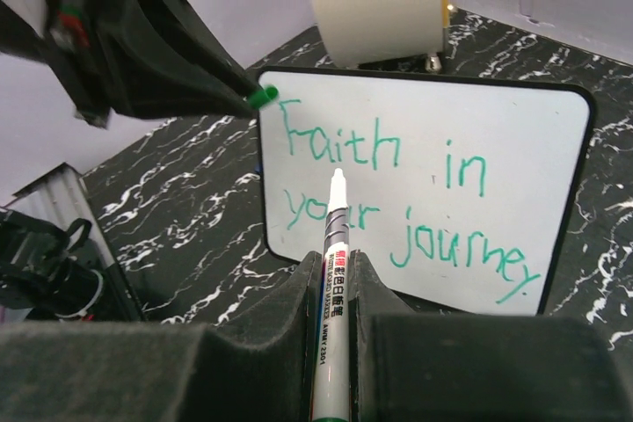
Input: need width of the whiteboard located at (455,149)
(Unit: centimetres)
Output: about 20.3 centimetres
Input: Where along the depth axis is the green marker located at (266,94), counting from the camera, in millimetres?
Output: about 250 millimetres
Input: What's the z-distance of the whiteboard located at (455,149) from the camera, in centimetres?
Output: about 30.9 centimetres
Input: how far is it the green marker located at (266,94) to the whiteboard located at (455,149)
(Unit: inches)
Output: about 6.1 inches
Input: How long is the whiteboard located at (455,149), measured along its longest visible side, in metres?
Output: about 0.291 metres
